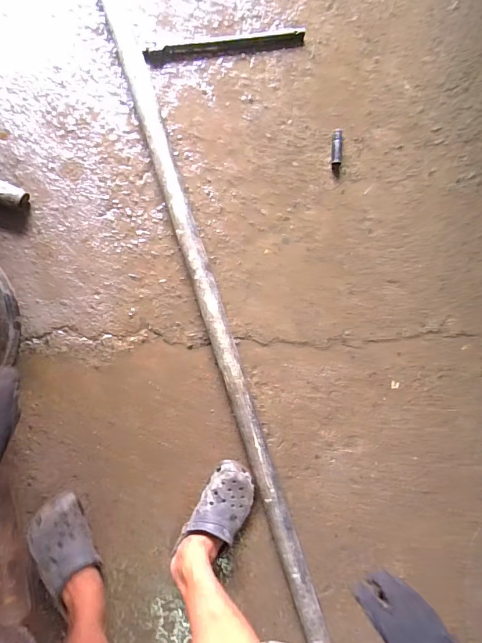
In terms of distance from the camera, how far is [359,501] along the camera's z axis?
3.140ft

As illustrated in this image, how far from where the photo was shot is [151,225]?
0.875 meters

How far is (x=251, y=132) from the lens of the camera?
3.000 feet

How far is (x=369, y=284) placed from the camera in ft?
3.158

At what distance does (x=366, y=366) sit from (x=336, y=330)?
11.2cm

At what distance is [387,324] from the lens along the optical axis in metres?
0.976

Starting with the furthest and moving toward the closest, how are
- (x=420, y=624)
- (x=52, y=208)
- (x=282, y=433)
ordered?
(x=282, y=433)
(x=52, y=208)
(x=420, y=624)

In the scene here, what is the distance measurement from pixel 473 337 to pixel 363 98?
0.637 metres

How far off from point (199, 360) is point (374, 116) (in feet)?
2.351

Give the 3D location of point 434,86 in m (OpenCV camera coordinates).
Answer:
(0.469, -0.569, 0.983)

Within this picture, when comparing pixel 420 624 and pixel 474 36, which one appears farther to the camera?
pixel 474 36

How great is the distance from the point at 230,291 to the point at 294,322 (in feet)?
0.550

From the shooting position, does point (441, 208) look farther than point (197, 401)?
Yes

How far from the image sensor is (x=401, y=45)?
38.41 inches

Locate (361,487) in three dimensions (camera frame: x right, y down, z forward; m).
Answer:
(0.286, 0.395, 0.956)

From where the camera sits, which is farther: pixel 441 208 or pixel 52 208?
pixel 441 208

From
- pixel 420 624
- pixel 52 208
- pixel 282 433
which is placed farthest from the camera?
pixel 282 433

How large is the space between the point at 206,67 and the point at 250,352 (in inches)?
25.52

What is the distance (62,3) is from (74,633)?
123.1cm

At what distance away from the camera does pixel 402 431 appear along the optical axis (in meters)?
0.970

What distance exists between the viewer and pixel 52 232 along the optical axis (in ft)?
2.765

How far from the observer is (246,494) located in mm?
863

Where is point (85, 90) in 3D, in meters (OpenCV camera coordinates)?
(-0.333, -0.492, 0.852)
